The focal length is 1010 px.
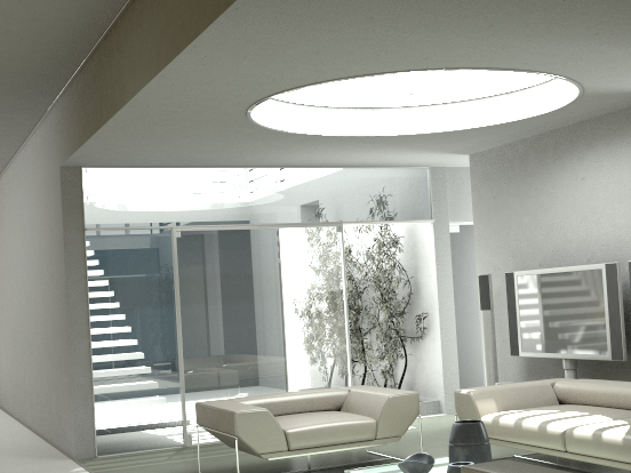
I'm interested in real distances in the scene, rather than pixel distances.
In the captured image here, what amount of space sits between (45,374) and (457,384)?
4432mm

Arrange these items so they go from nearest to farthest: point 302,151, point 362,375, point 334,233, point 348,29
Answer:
point 348,29
point 302,151
point 334,233
point 362,375

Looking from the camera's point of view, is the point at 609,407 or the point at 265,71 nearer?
the point at 265,71

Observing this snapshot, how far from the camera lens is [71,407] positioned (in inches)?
372

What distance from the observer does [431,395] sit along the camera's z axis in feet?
36.5

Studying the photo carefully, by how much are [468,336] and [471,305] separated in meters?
0.35

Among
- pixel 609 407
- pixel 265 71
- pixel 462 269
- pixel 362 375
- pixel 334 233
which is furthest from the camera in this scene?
pixel 362 375

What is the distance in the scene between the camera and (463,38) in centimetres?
556

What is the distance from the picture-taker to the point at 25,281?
12.2 m

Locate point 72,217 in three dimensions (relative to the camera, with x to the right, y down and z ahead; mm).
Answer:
(-2244, -172, 9543)

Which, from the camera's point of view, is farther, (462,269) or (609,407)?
(462,269)

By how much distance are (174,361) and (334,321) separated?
5.57 feet

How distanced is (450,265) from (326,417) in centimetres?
383

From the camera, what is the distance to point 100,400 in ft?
31.1

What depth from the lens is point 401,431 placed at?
7.59m

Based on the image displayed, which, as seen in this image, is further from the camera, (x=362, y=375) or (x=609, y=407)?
(x=362, y=375)

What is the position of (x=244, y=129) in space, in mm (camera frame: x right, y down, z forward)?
(-561, -843, 8085)

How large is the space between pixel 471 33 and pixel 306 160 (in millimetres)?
4660

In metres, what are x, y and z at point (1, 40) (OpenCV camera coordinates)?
(-2.23, -1.39, 7.39)

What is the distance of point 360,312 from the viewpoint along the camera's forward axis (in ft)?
39.0

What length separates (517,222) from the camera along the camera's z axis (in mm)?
9490

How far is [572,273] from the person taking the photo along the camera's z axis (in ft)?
27.4

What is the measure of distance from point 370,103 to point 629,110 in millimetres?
2145
